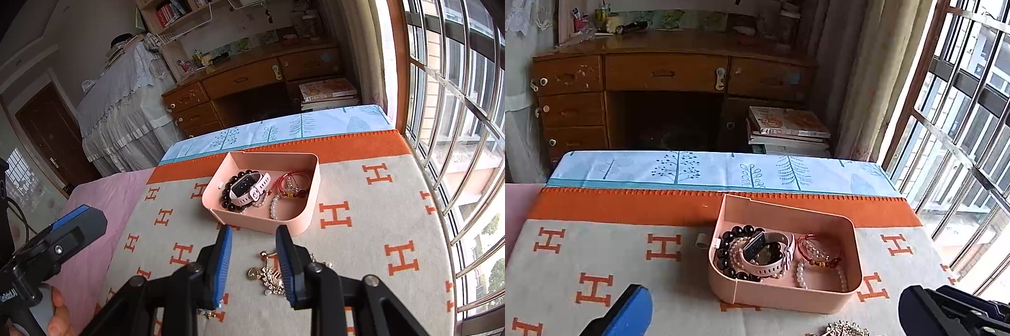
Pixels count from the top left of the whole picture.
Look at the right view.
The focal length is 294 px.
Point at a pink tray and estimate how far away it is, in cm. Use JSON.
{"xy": [824, 299], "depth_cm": 30.1}
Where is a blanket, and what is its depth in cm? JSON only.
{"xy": [666, 315], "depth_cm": 28.6}
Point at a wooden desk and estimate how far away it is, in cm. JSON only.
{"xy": [669, 71], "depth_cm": 95.8}
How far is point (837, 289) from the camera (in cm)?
34.7
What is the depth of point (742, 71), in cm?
100.8
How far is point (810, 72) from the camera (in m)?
1.053
